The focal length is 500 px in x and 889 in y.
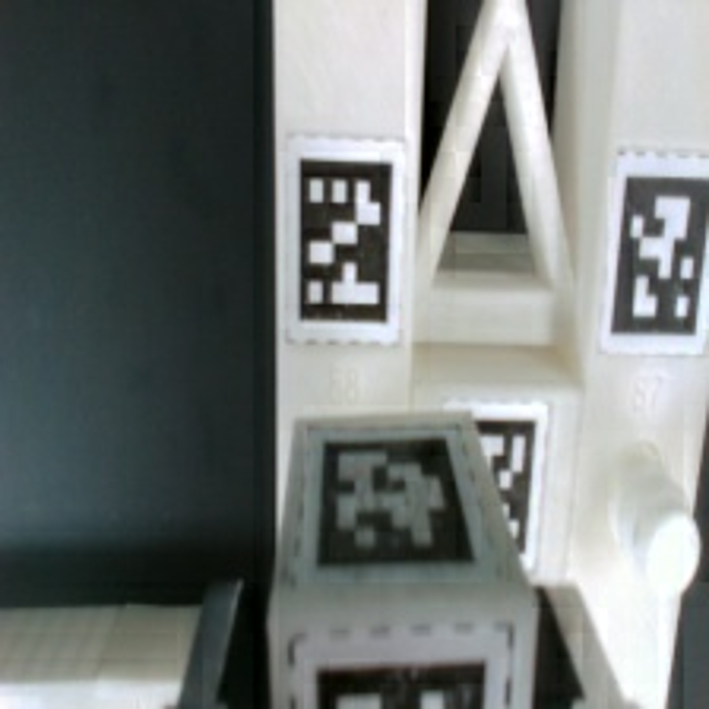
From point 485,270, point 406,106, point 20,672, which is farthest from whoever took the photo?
point 20,672

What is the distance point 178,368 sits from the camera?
216mm

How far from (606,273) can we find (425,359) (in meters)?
0.042

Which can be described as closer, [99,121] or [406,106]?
[406,106]

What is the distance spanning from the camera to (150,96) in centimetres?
19.5

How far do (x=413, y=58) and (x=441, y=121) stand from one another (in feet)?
0.330

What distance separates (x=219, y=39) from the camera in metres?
0.192

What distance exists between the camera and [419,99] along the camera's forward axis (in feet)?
0.350

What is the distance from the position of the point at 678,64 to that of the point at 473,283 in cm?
5.0

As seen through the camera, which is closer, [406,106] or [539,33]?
[406,106]

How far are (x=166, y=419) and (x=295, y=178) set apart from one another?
0.139m

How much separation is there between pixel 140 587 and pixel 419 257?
180 mm

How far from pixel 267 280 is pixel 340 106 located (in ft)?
0.367

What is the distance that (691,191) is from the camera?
0.110 metres

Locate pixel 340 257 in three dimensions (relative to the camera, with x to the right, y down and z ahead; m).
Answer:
(-0.004, -0.011, 0.109)

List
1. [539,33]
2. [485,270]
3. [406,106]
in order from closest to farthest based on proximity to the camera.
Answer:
[406,106] → [485,270] → [539,33]

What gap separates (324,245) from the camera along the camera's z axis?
0.357 feet

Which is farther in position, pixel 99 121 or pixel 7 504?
pixel 7 504

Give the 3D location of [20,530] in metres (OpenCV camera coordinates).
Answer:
(-0.153, 0.046, 0.227)

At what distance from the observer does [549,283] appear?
122 millimetres

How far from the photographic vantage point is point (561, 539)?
0.406 feet

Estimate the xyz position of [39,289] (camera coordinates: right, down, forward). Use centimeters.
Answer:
(-13.2, -1.4, 20.7)

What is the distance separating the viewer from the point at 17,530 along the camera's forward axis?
0.743 ft
